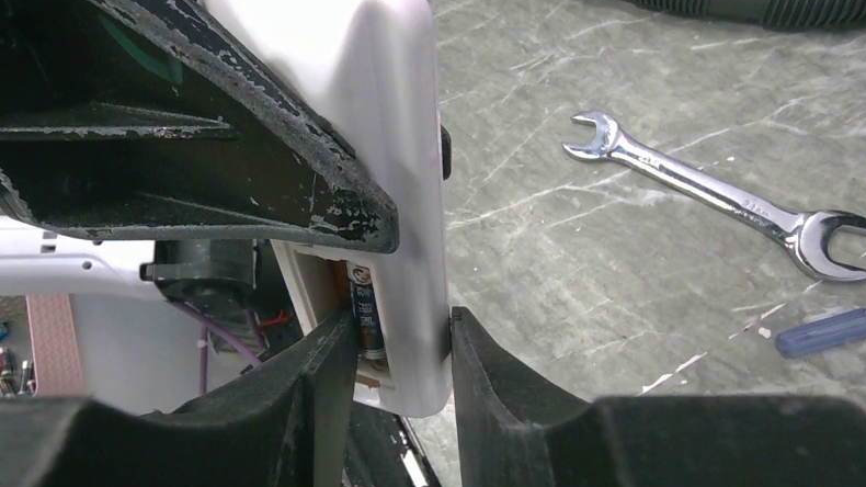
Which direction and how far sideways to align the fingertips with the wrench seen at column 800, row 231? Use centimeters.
About 25.8 cm to the right.
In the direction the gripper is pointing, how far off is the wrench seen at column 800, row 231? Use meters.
0.132 m in the pointing direction.
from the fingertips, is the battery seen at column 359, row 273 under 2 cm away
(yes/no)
no
